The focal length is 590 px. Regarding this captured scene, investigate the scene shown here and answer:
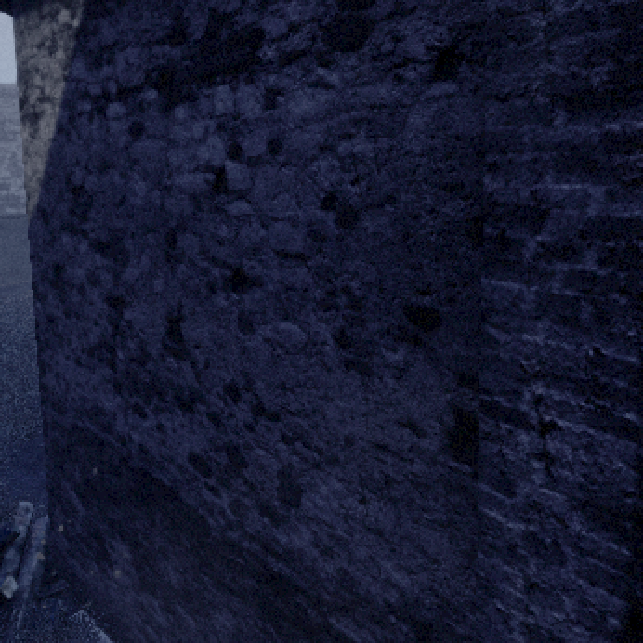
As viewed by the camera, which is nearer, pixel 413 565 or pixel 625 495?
pixel 625 495

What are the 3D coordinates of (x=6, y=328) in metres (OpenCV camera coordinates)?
(-8.94, 0.14, 16.26)

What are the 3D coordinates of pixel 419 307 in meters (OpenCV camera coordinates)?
(0.46, -0.09, 2.97)

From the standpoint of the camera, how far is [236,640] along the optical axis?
4.86 metres

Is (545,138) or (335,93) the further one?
(335,93)

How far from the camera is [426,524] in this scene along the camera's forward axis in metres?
3.29

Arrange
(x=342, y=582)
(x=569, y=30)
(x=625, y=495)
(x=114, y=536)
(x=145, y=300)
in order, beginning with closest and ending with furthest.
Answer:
(x=569, y=30), (x=625, y=495), (x=342, y=582), (x=145, y=300), (x=114, y=536)

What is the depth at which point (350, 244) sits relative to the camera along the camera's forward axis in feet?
10.3

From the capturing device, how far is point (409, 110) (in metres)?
2.71

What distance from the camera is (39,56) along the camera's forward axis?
5463mm

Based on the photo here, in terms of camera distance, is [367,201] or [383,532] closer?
[367,201]

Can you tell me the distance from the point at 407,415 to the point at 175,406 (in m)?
2.25

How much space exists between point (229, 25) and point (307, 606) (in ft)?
12.2

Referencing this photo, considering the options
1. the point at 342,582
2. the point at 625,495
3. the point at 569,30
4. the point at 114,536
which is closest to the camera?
the point at 569,30

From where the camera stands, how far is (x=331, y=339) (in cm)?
342

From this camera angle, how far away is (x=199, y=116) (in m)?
3.79

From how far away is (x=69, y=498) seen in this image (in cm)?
684

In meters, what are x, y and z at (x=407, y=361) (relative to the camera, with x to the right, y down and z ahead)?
(0.42, 0.17, 3.10)

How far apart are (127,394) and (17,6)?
4296 mm

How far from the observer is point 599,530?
6.06 ft

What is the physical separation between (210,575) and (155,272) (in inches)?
94.1

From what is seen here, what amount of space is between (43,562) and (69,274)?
3.76 meters

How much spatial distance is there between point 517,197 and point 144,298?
3.66 meters
